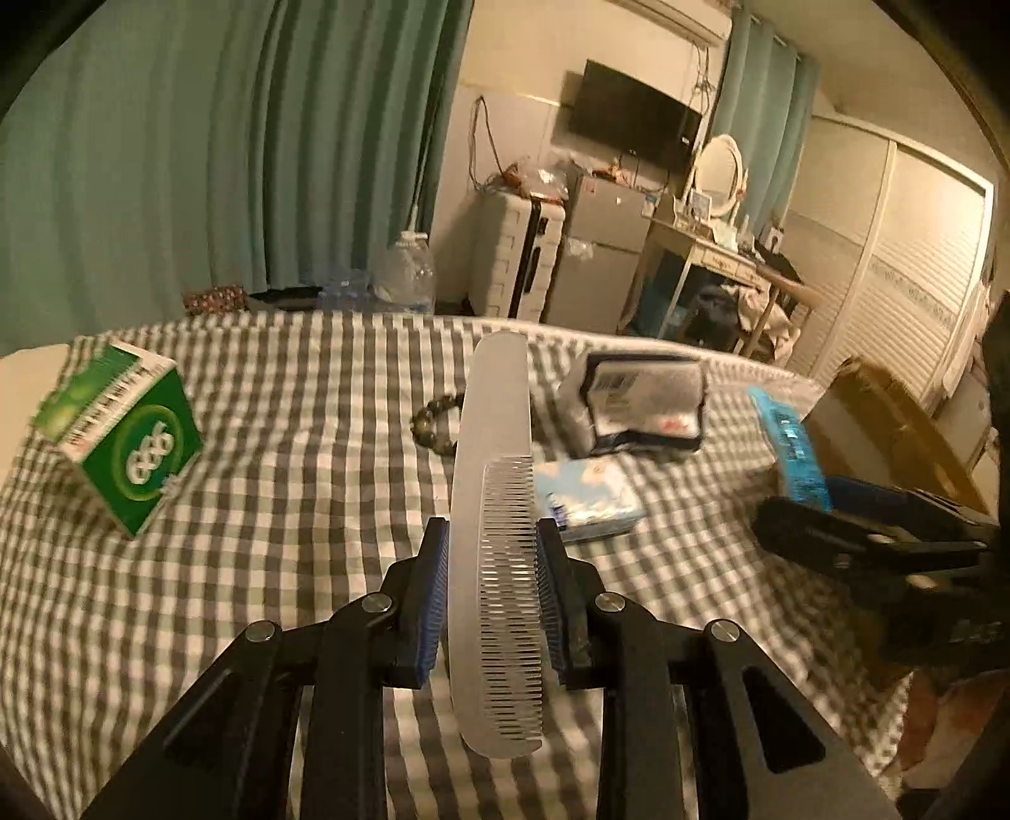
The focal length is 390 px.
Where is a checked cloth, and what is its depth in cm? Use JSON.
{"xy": [310, 485], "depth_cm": 22.0}
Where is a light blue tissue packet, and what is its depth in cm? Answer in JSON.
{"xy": [591, 499], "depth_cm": 22.7}
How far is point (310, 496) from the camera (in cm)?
21.6
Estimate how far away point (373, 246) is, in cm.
167.1
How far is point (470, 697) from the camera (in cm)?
9.4
